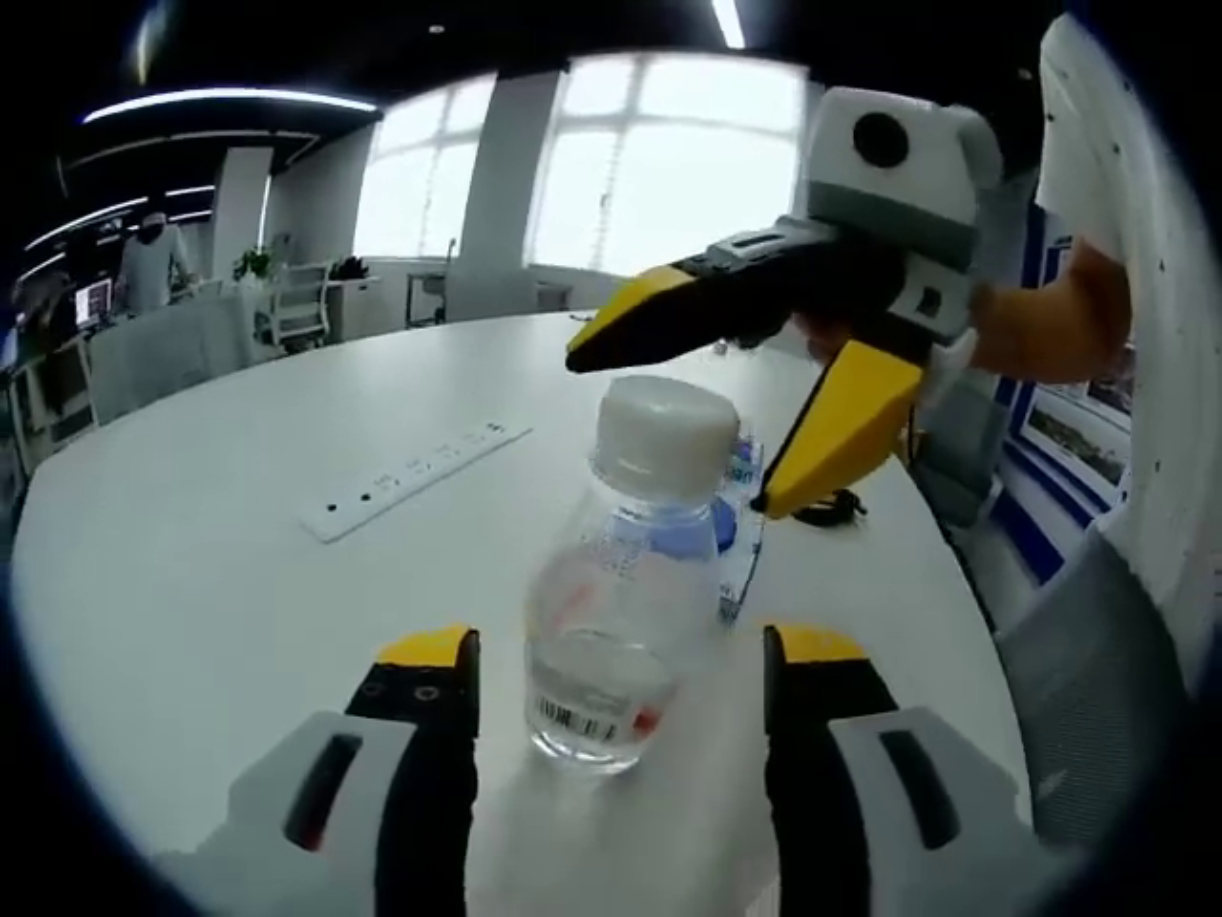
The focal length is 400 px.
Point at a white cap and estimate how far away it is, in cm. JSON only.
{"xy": [669, 434], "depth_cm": 7.9}
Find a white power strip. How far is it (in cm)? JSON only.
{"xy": [346, 507], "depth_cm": 27.6}
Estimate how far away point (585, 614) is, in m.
0.091
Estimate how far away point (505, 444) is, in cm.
43.4
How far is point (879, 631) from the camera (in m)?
0.252
